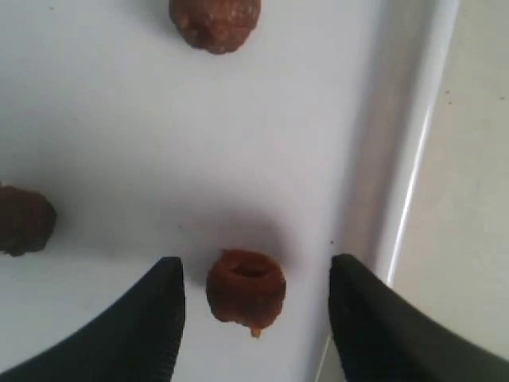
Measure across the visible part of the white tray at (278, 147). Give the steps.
Physical span: about 12.9 cm
Edges: (41, 191), (410, 191)
Span in pixels = 410 - 41 = 369 px
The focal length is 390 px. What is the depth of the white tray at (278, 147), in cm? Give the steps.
Distance = focal length * physical span / span in pixels = 390 * 12.9 / 369 = 13.6 cm
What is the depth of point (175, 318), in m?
0.107
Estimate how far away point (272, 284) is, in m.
0.125
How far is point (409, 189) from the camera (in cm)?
13.2
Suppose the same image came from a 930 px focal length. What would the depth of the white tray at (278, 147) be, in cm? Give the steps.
Distance = focal length * physical span / span in pixels = 930 * 12.9 / 369 = 32.5 cm
